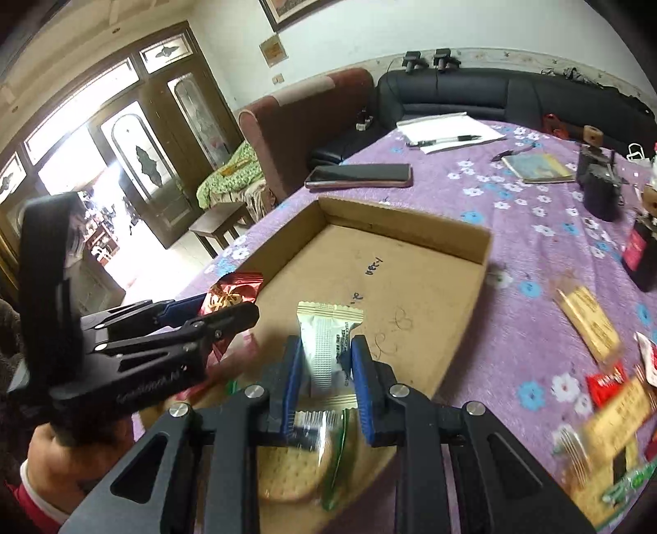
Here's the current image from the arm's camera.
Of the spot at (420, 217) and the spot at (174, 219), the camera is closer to the spot at (420, 217).
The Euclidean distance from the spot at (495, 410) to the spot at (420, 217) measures 0.17 meters.
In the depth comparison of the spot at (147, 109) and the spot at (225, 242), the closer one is the spot at (225, 242).
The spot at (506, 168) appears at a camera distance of 0.29 meters.
